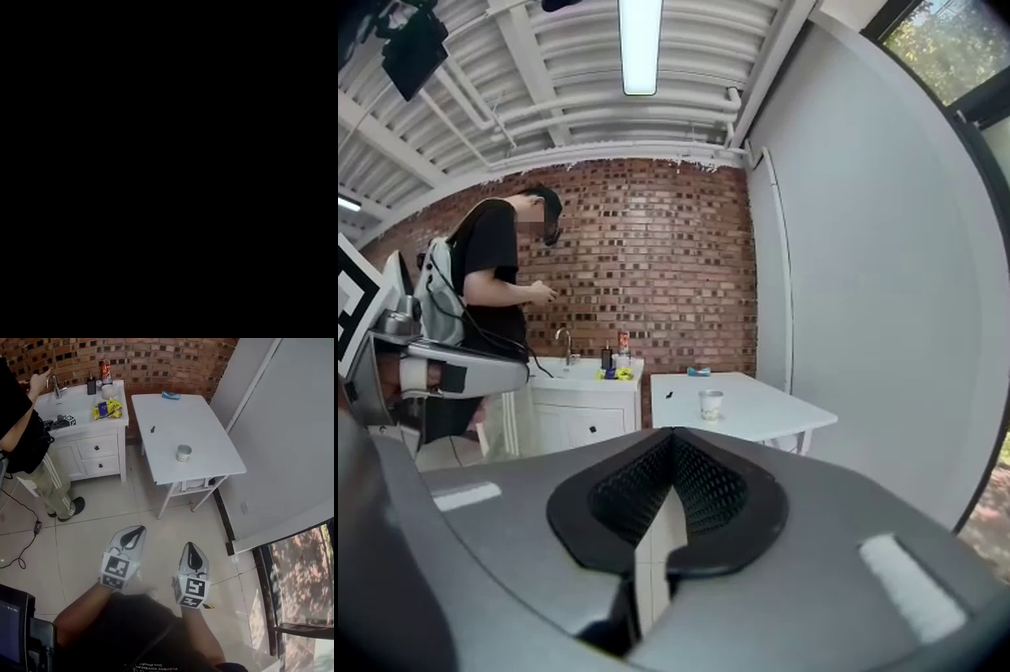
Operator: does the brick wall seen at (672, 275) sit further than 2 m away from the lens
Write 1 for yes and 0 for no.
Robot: 0
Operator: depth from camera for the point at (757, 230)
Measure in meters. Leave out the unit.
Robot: 1.33
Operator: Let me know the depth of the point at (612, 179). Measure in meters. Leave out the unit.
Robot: 1.28
